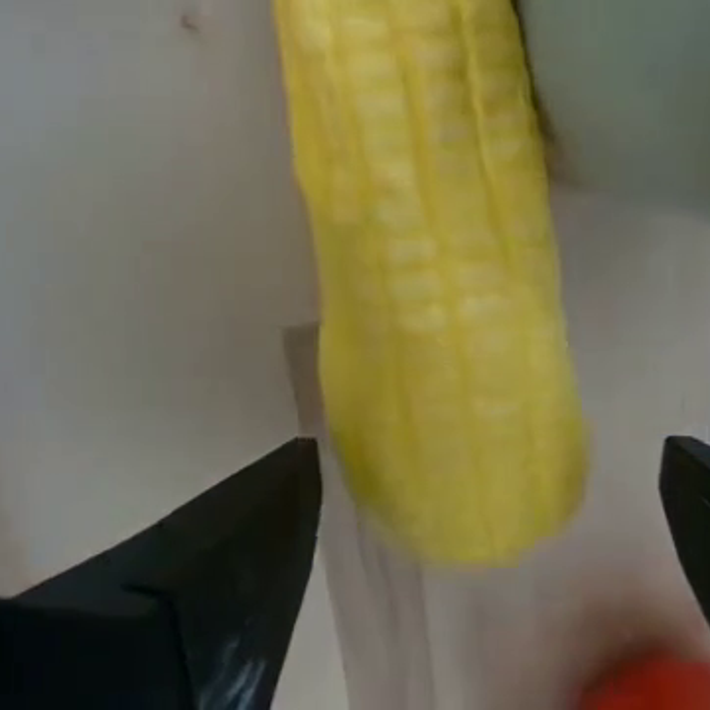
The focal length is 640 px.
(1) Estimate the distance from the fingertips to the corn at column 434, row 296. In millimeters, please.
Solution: 39 millimeters
